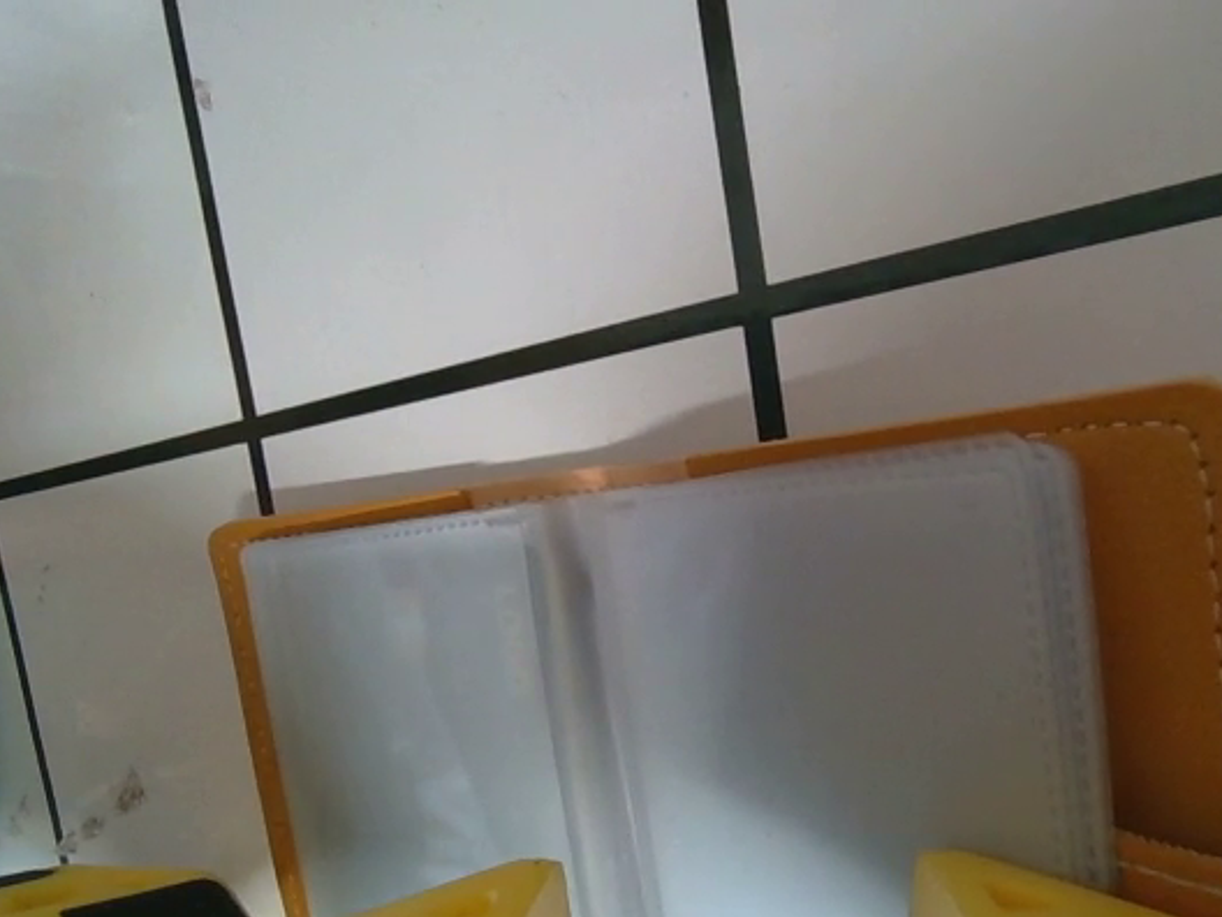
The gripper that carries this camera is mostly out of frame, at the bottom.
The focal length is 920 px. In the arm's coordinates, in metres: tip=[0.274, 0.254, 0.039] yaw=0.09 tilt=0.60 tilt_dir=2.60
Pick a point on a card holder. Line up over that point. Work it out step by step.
Card holder: pixel (1172, 603)
Spot straight below the gripper: (794, 852)
Error right in the picture ≈ 0.038 m
Error up in the picture ≈ 0.031 m
Picture right, in the arm's axes = (cos(yaw), sin(yaw)) = (cos(0.09), sin(0.09)) = (0.996, 0.090)
Picture up, in the arm's axes = (-sin(yaw), cos(yaw)) = (-0.090, 0.996)
Move = error right × picture right + error up × picture up = 0.038 × (0.996, 0.090) + 0.031 × (-0.090, 0.996) = (0.035, 0.034) m
New position = tip + move = (0.274, 0.254) + (0.035, 0.034) = (0.309, 0.288) m
Distance to move = √(0.035² + 0.034²) = 0.049 m
Lined up already (within 0.02 m)? 0.049 ≥ 0.02, so no
